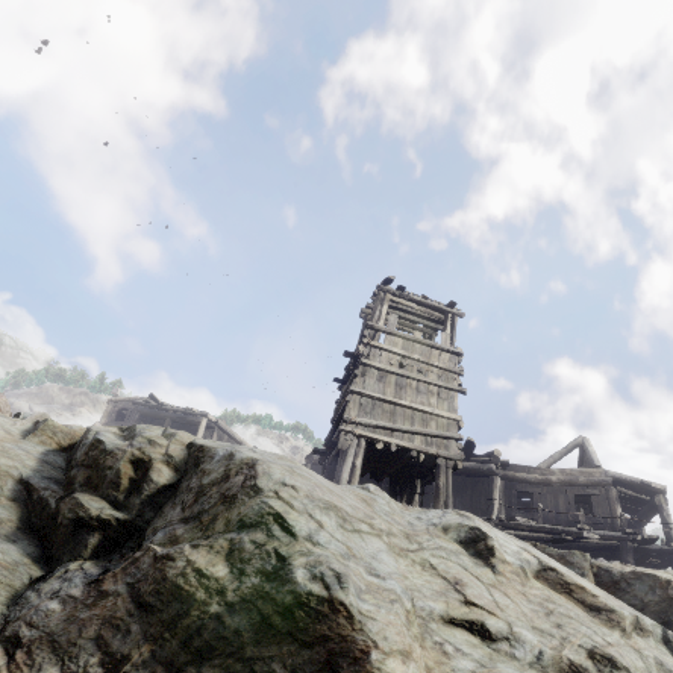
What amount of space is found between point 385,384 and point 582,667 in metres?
10.9

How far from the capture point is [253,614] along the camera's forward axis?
11.0ft

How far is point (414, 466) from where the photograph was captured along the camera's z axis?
1536 centimetres

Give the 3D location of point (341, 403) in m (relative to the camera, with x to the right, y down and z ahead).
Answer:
(0.22, 2.38, 15.96)

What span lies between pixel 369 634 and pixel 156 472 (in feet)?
10.7

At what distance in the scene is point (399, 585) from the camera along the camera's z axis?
148 inches

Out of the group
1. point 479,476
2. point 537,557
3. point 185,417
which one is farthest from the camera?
point 185,417

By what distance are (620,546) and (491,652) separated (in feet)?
52.0

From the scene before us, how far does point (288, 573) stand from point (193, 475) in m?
2.26

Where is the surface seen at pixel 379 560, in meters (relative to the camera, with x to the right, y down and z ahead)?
(0.40, 2.05, 4.15)

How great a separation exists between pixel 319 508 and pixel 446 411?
11366 mm

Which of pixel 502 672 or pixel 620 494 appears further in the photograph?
pixel 620 494

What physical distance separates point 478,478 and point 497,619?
1822 cm

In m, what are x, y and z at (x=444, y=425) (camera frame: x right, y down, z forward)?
(3.41, 2.88, 14.65)

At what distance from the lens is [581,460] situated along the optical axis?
2518 cm

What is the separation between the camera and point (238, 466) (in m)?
4.84

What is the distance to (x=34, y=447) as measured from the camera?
671cm

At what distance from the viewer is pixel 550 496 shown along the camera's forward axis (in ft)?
65.7

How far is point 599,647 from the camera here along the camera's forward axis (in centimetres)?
443

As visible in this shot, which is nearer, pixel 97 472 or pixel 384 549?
pixel 384 549

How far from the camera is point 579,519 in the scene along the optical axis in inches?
674

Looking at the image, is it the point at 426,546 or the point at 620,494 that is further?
the point at 620,494

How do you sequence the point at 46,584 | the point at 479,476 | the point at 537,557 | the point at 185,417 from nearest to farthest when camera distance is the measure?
1. the point at 46,584
2. the point at 537,557
3. the point at 479,476
4. the point at 185,417
